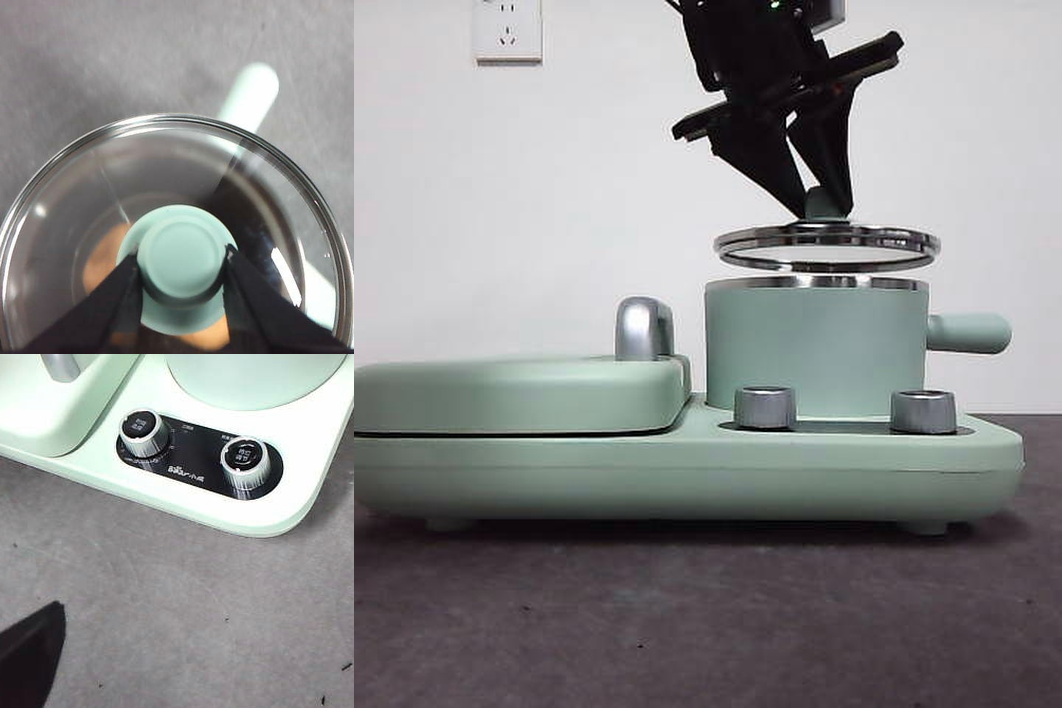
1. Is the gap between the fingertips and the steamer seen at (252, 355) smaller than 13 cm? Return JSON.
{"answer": false}
